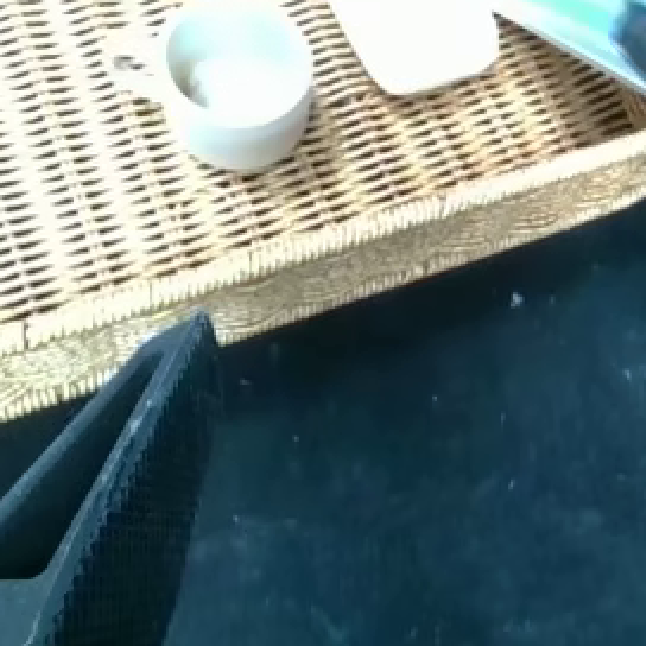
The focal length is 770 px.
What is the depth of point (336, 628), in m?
0.27
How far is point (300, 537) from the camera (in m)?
0.28
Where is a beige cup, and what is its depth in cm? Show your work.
Pixel: (222, 70)
Endpoints: (167, 112), (308, 48)
Apparent size = sqrt((308 - 167)**2 + (112 - 48)**2) = 155 px
Real size ~ 5.5 cm
Depth = focal length * real size / apparent size = 770 * 5.5 / 155 = 27.3 cm
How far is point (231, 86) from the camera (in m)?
0.30
